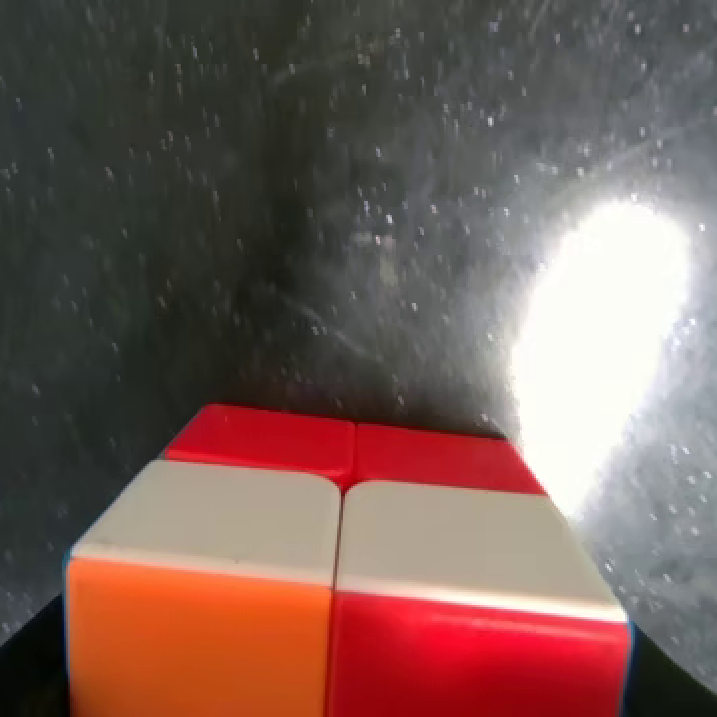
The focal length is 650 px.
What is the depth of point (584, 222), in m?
0.098
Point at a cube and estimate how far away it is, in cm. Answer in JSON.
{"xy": [341, 580], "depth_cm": 6.2}
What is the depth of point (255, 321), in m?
0.108
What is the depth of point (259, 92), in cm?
10.0
